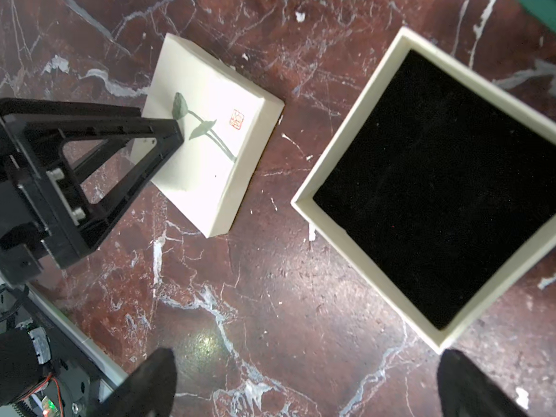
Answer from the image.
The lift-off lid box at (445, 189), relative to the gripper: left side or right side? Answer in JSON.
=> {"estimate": "right"}
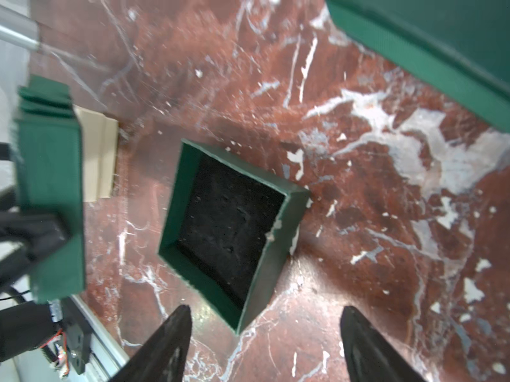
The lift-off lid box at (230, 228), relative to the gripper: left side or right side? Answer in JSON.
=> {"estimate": "left"}
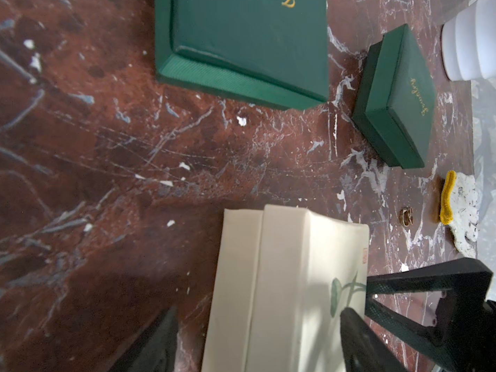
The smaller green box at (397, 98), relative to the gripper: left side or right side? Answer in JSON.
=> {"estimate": "right"}
